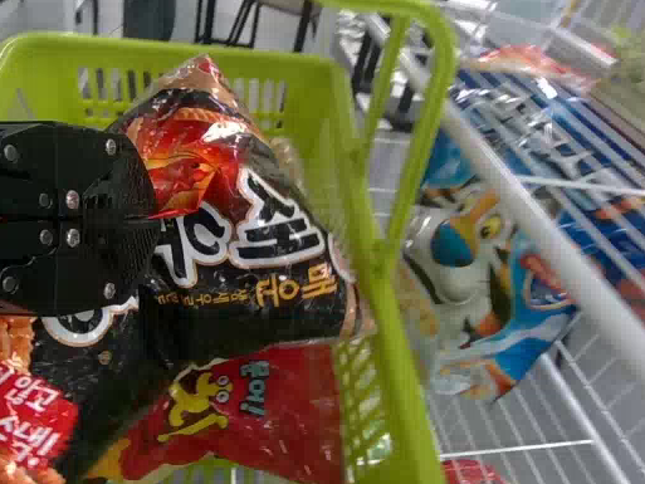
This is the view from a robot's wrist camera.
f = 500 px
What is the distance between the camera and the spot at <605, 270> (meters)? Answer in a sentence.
The distance between the lens and the spot at <605, 270> is 0.361 m.
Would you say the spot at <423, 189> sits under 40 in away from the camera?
yes
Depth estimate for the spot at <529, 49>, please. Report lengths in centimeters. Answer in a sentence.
The spot at <529, 49> sits 50.5 cm from the camera.
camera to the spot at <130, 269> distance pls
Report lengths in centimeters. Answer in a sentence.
In this image, the depth of the spot at <130, 269> is roughly 15.3 cm.
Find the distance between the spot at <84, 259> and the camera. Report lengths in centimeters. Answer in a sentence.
Along the camera's viewing axis, the spot at <84, 259> is 13.3 cm out.
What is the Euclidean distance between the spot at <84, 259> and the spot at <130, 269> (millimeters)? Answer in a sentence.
distance from the spot at <84, 259> to the spot at <130, 269> is roughly 21 mm
